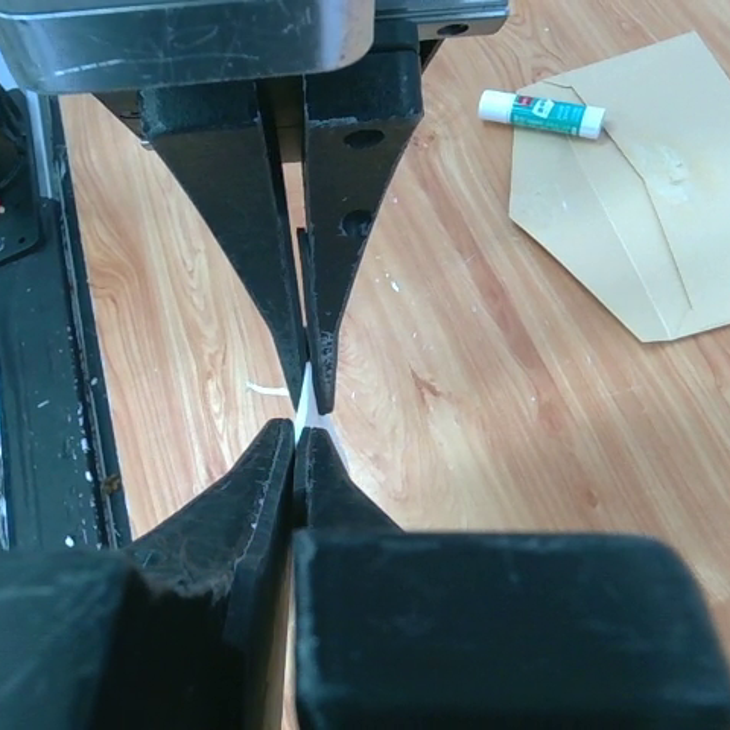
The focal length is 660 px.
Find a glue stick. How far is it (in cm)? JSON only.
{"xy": [564, 117], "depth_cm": 43.2}
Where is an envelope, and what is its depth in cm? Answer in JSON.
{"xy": [672, 212], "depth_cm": 40.2}
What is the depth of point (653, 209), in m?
0.406
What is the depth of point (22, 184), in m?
0.553
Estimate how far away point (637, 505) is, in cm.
34.2
